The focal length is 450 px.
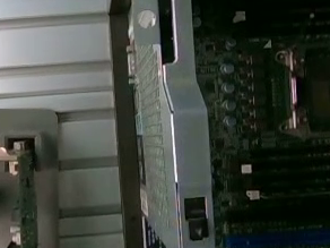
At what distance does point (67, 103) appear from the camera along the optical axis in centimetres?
36.4

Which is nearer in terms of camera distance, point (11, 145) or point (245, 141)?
point (11, 145)

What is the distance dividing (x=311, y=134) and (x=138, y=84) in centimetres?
14.7

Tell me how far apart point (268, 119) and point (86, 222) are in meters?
0.169

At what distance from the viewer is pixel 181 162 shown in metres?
0.205

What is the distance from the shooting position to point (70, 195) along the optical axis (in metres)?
0.362

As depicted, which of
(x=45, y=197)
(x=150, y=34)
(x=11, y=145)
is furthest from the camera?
(x=45, y=197)

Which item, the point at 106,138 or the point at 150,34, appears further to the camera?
the point at 106,138

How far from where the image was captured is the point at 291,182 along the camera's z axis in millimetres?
367

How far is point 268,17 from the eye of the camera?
0.367m

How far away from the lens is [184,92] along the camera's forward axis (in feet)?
0.710

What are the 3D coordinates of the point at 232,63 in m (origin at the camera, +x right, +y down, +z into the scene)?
(0.051, -0.046, 0.364)

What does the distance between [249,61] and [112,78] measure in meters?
0.110

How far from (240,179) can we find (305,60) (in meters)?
0.107

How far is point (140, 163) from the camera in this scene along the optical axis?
0.342 metres

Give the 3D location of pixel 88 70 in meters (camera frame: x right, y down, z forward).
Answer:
(-0.064, -0.044, 0.367)

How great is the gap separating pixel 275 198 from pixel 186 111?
7.42 inches

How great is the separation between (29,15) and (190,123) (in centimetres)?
21.7

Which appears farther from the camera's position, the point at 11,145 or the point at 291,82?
the point at 291,82

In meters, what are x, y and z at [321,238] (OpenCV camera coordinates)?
(0.123, 0.091, 0.368)

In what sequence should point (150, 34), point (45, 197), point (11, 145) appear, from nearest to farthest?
point (150, 34)
point (11, 145)
point (45, 197)

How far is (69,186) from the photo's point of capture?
1.187ft

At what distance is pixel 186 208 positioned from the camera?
0.205 metres
